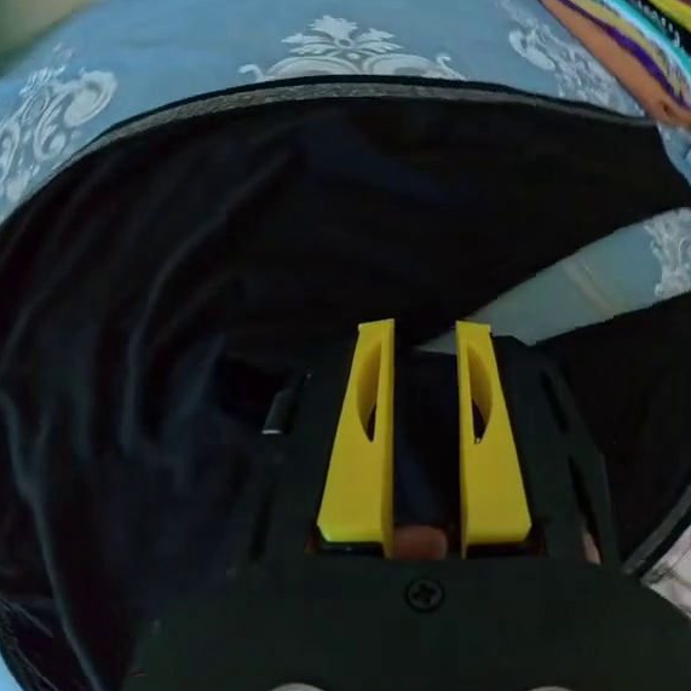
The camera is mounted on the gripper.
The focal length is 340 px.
Operator: What depth does the camera see the surface at <678, 495> at?
[1] 0.574 meters
[2] 0.177 meters
[3] 0.318 meters
[4] 1.034 meters
Robot: 2
Operator: I'd like the distance from the camera to the surface at <481, 161>.
[1] 0.061 meters
[2] 0.121 meters
[3] 0.240 meters
[4] 0.031 meters
Robot: 3
Operator: How far does the surface at <261, 368> sit from the surface at <481, 161>?
[1] 0.120 meters
[2] 0.062 meters
[3] 0.032 meters
[4] 0.230 meters
Robot: 4
Operator: Determine whether the surface at <249, 162> is located at a distance greater than 0.4 meters from the camera.
[1] No
[2] Yes
Robot: 1
Operator: Next: the surface at <357, 53> or the surface at <261, 368>, which is closer to the camera?
[1] the surface at <357, 53>
[2] the surface at <261, 368>
Robot: 2
Operator: How far from the surface at <678, 495> is the surface at <661, 398>?
[1] 0.089 meters
[2] 0.131 meters
Robot: 1
Operator: What's the length of the vector from the surface at <439, 202> to the surface at <249, 162>?
[1] 0.075 meters
[2] 0.140 meters
Robot: 2
Operator: What distance is the surface at <439, 202> from the camera at?
[1] 0.226 meters
[2] 0.863 meters
[3] 0.442 meters
[4] 0.116 meters
Robot: 1
